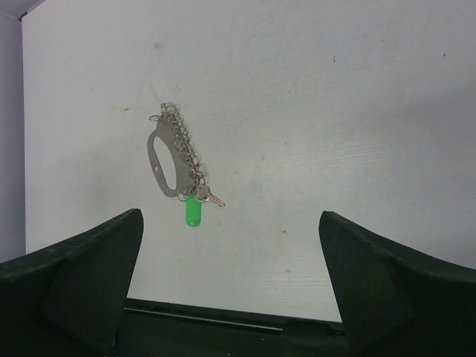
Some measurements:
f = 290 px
Question: If the gripper pulled the thin silver key at (x=204, y=195) sideways toward itself, which way would the thin silver key at (x=204, y=195) slide, right or left, from the camera's view? Format: JSON
Answer: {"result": "right"}

Question: In the camera view, is neither 'the gripper is right of the thin silver key at (x=204, y=195)' nor 'the thin silver key at (x=204, y=195) is left of the gripper' false? Format: JSON
Answer: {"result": "yes"}

